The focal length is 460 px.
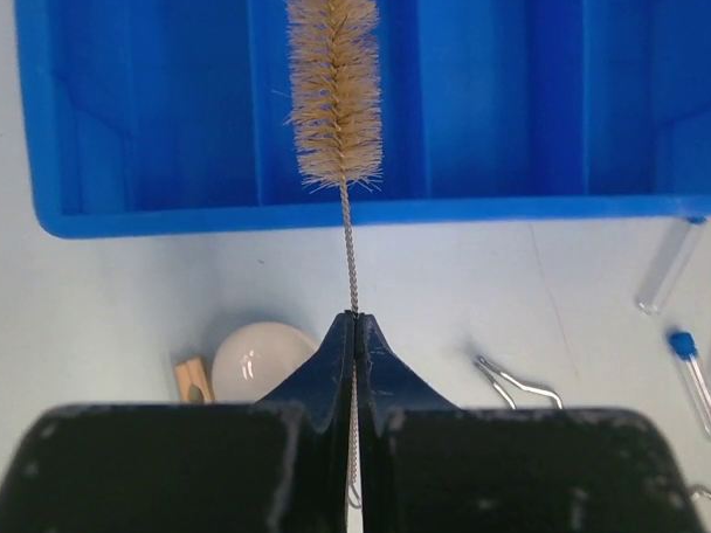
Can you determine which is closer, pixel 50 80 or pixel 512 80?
pixel 50 80

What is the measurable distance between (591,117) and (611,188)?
0.05 meters

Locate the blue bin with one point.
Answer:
(336, 212)

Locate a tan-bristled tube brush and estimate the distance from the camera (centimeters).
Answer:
[332, 87], 12.5 centimeters

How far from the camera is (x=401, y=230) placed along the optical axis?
0.29 metres

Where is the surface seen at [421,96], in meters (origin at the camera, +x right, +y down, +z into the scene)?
(0.033, -0.085, 0.229)

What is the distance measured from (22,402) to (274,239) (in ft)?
0.60

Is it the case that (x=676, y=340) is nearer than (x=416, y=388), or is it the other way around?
(x=416, y=388)

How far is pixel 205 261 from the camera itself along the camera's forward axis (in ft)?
0.92

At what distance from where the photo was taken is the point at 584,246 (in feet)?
0.97

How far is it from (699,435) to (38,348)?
1.443 feet

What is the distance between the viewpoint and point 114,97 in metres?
0.25

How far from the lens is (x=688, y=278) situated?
0.30 meters

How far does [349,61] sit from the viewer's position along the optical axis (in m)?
0.12

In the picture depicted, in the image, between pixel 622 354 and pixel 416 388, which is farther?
pixel 622 354

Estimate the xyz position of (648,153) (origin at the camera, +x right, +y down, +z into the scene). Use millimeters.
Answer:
(189, -73, 290)

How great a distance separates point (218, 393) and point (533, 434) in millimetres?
262

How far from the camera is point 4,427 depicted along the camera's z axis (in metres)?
0.28

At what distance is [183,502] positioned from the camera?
0.100 ft
